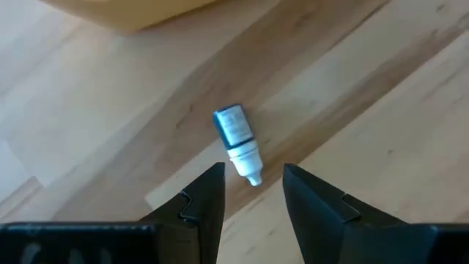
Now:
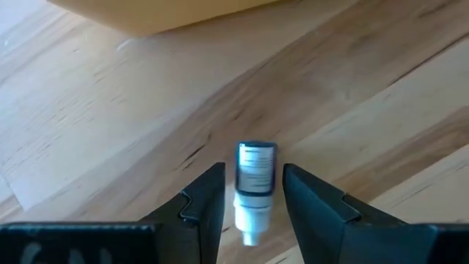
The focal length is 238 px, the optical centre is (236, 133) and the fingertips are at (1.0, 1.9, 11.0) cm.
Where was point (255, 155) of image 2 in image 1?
[230, 114]
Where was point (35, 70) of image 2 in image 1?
[42, 70]
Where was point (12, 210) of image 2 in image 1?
[33, 189]
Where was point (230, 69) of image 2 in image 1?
[201, 53]
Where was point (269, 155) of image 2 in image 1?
[240, 111]
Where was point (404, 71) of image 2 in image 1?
[338, 39]
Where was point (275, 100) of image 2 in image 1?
[239, 73]
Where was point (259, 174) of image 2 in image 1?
[238, 128]
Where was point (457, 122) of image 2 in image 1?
[382, 73]
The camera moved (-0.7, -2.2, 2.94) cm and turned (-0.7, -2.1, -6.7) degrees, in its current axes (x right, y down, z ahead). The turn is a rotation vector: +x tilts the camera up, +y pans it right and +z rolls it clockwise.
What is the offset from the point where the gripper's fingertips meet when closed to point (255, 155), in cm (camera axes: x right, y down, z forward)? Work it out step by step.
Same point in image 1: (230, 114)
Lens distortion: small
Without the rotation = (230, 114) rotated by (0.7, 2.1, 6.7) degrees = (241, 111)
Shift in y = 111 − 155 = -44 px
Pixels from centre = 111 − 133 = -22 px
Depth = (focal length × move down − pixels from centre × move ahead) / shift = (238 × (-2.2) − (-22) × 2.94) / (-44) = (-523.6 − (-64.68)) / (-44) = -458.92 / (-44) = 10.4 cm
Right of the camera = (x − centre x) × depth / focal length = (255 − 236) × 10.4 / 238 = 0.8 cm
Down from the camera = (y − centre y) × depth / focal length = (155 − 133) × 10.4 / 238 = 1.0 cm
From the fingertips = (right, down, depth) − fingertips = (0.8, 1.0, 10.4) − (1.0, 1.9, 11.0) = (-0.2, -0.9, -0.6) cm
Would the fingertips close on that exact spot? maybe
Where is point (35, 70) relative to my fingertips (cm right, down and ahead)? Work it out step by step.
Same point in image 1: (42, 70)
Lens distortion: small
Without the rotation = (42, 70) rotated by (0.7, 2.1, 6.7) degrees = (64, 47)
Shift in x = 64 − 35 = 29 px
Pixels from centre = 64 − 236 = -172 px
Depth = (focal length × move right − pixels from centre × move ahead) / shift = (238 × (-0.7) − (-172) × 2.94) / 29 = (-166.6 − (-505.68)) / 29 = 339.08 / 29 = 11.7 cm
Right of the camera = (x − centre x) × depth / focal length = (35 − 236) × 11.7 / 238 = -9.9 cm
Down from the camera = (y − centre y) × depth / focal length = (70 − 133) × 11.7 / 238 = -3.1 cm
From the fingertips = (right, down, depth) − fingertips = (-9.9, -3.1, 11.7) − (1.0, 1.9, 11.0) = (-10.9, -5.0, 0.7) cm
Would the fingertips close on that exact spot? no
